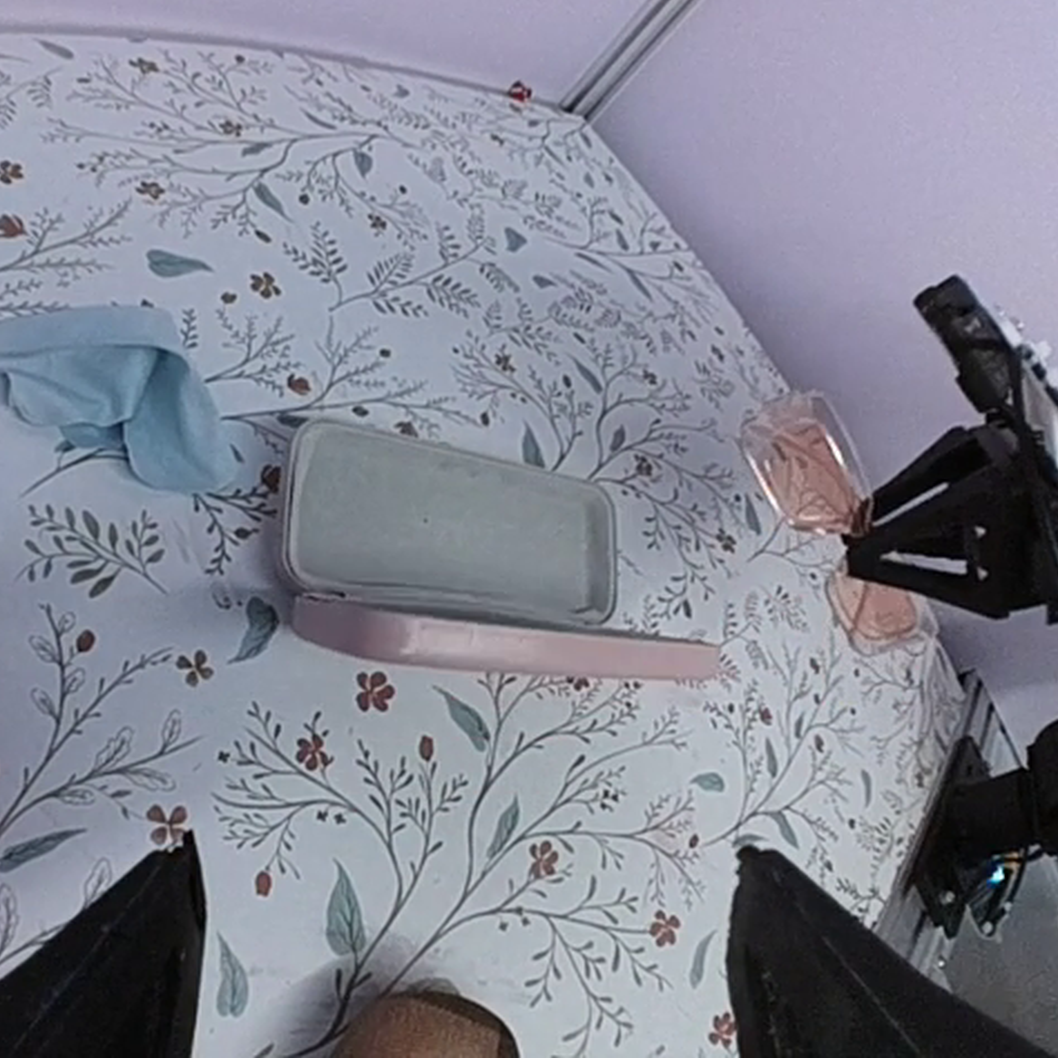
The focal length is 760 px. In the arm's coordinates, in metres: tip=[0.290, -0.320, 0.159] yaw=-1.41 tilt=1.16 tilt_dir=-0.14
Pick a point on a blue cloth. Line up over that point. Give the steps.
Blue cloth: pixel (94, 371)
Going straight down, the gripper lands at: (184, 926)
Error right in the image ≈ -0.073 m
Error up in the image ≈ 0.178 m
Image right, in the arm's axes = (cos(yaw), sin(yaw)) = (cos(-1.41), sin(-1.41)) = (0.160, -0.987)
Image up, in the arm's axes = (-sin(yaw), cos(yaw)) = (0.987, 0.160)
Move = error right × image right + error up × image up = -0.073 × (0.160, -0.987) + 0.178 × (0.987, 0.160) = (0.164, 0.101) m
Target = tip + move = (0.290, -0.320) + (0.164, 0.101) = (0.454, -0.219) m
Distance to move = √(0.164² + 0.101²) = 0.193 m
Lined up before moving (within 0.02 m)? 0.193 ≥ 0.02, so no
